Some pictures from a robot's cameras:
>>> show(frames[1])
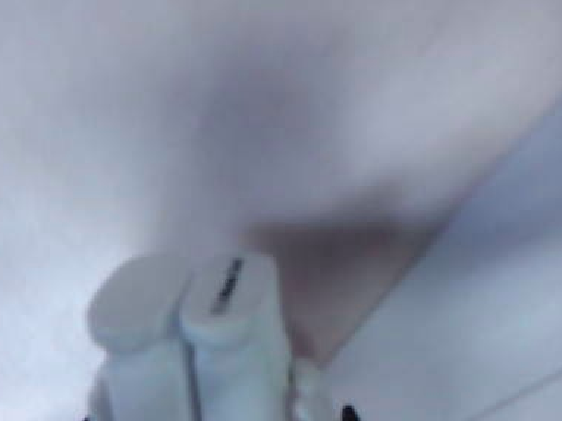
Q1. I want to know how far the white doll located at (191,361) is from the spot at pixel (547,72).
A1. About 5.8 centimetres

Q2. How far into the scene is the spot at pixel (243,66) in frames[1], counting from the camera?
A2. About 8.5 centimetres

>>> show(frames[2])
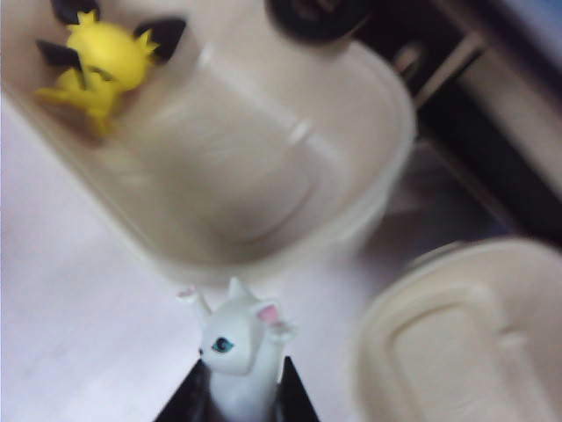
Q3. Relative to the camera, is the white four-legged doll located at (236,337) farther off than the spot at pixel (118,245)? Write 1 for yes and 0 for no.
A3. 0

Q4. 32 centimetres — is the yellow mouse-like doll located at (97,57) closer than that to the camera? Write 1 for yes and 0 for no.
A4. 1

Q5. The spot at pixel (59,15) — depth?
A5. About 18.1 centimetres

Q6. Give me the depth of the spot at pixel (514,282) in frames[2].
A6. About 18.0 centimetres

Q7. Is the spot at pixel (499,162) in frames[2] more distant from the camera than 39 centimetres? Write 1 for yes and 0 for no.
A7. 0

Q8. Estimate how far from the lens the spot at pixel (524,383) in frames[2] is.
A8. About 20.0 centimetres

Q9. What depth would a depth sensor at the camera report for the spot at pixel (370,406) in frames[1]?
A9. About 11.5 centimetres

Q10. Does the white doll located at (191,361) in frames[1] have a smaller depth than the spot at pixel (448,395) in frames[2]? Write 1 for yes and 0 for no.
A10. 1

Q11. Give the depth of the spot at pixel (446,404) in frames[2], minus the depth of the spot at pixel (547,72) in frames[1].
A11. 11.7 centimetres

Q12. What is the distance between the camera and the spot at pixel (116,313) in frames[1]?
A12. About 8.3 centimetres

